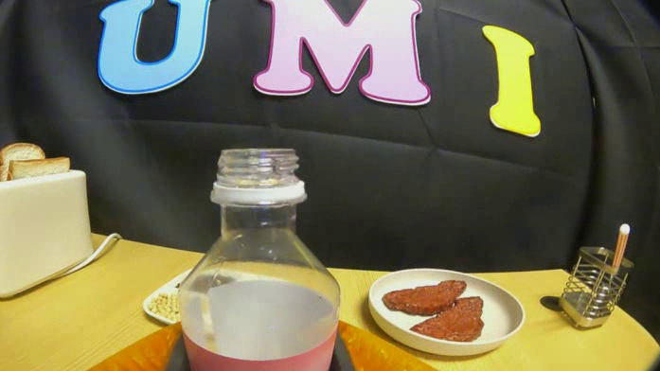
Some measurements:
Relative to the camera, is the point at (497, 205) nearer than the orange placemat at (125, 367)?
No.
What's the camera depth reading for the point at (303, 119)?
53.8 cm.
Give me the direct distance from the point at (497, 205) to the orange placemat at (125, 367).
66.0 cm.
Who's farther from the camera here, the point at (72, 175) or the point at (472, 149)?
The point at (472, 149).
Please report the distance between the lens and the point at (529, 162).
57.6 cm.
Guess how far the point at (33, 247) is from the lens.
24.1 cm.
